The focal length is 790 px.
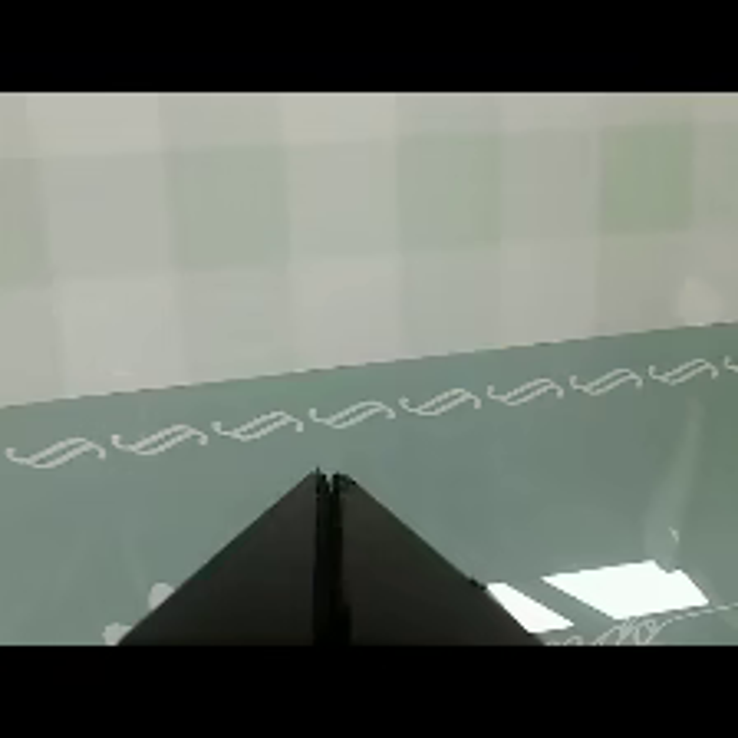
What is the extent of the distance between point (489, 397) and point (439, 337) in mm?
33

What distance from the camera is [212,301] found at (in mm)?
278

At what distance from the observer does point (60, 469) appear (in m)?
0.279

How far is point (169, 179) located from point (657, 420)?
21.8cm

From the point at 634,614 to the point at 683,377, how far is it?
0.109 m

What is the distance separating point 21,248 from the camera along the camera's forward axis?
0.848ft

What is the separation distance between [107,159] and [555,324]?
176 mm

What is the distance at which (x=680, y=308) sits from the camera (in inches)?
12.65

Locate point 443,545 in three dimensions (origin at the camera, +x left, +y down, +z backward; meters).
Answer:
(-0.040, 0.067, -0.322)

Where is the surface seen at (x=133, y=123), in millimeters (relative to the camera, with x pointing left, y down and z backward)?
(68, -84, -257)

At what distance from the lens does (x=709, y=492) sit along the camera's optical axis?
34.7 centimetres

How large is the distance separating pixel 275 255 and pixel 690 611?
0.814 ft

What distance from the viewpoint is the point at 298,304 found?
28.5 centimetres

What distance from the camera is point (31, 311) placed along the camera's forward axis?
0.264 m

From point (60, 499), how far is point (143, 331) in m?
0.067

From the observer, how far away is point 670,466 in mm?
339

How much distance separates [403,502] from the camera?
31.4cm

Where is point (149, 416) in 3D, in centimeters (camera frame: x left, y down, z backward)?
(6.9, 1.2, -28.2)
